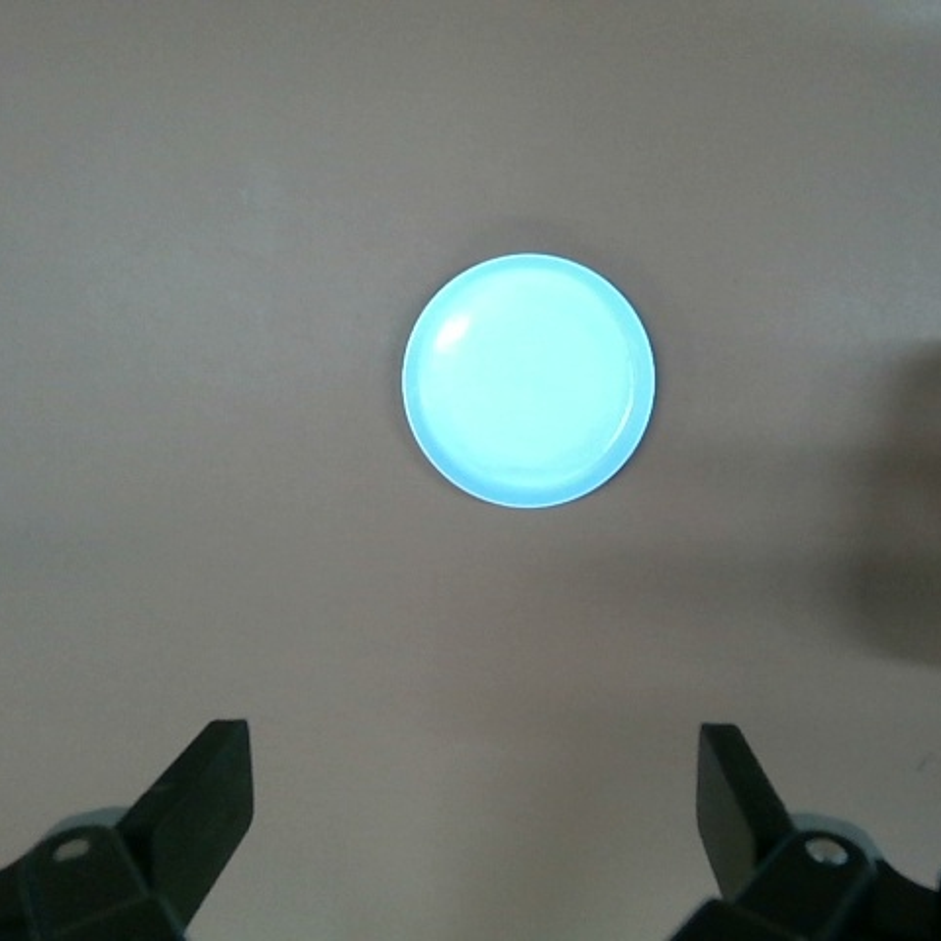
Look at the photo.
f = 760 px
The distance between the lens and the light blue plate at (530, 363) is 573mm.
You point straight at the light blue plate after moving 16mm right and 113mm up.
